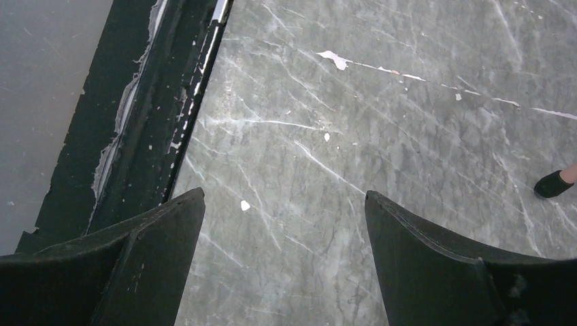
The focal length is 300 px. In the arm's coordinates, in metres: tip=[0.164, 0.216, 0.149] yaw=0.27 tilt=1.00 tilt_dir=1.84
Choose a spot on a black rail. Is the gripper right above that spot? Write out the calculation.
Black rail: pixel (149, 115)
Where the gripper would land: (289, 199)
Error right in the picture ≈ -0.144 m
Error up in the picture ≈ 0.084 m
Picture right, in the arm's axes = (cos(yaw), sin(yaw)) = (cos(0.27), sin(0.27)) = (0.964, 0.267)
Picture up, in the arm's axes = (-sin(yaw), cos(yaw)) = (-0.267, 0.964)
Move = error right × picture right + error up × picture up = -0.144 × (0.964, 0.267) + 0.084 × (-0.267, 0.964) = (-0.161, 0.043) m
Target = tip + move = (0.164, 0.216) + (-0.161, 0.043) = (0.003, 0.259) m
Distance to move = √((-0.161)² + 0.043²) = 0.167 m
Lined up (within 0.02 m)? 0.167 ≥ 0.02, so no
